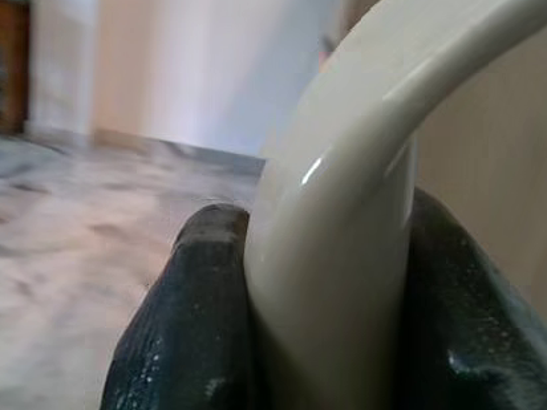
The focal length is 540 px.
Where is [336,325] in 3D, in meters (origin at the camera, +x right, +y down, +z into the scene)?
(0.007, 0.014, 0.063)

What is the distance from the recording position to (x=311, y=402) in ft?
0.223

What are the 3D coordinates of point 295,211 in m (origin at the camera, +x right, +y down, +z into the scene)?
(0.002, 0.001, 0.060)

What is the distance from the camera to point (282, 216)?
0.201 ft

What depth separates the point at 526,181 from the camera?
2.750 feet

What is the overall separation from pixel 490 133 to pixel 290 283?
0.825 m

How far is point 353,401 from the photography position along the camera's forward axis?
68 mm

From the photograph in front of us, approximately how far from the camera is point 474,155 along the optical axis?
2.718ft

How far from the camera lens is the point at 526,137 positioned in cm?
81.7

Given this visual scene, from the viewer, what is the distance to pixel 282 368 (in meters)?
0.067

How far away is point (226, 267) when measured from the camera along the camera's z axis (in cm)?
6.6

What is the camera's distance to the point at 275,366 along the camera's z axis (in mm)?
67

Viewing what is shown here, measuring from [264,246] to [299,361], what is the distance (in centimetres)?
1.5

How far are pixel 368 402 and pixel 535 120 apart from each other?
83.9cm

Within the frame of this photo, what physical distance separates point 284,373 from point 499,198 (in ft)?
2.805

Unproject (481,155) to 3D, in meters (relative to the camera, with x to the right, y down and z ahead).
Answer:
(0.309, -0.074, 0.828)
